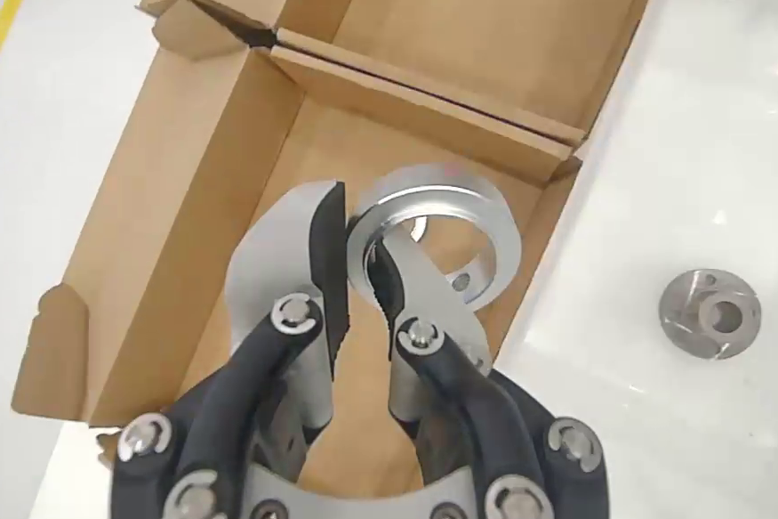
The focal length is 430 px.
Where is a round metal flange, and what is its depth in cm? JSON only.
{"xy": [707, 312], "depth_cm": 24.3}
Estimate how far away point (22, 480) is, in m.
1.250
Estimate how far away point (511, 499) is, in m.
0.061
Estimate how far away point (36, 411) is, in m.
0.311
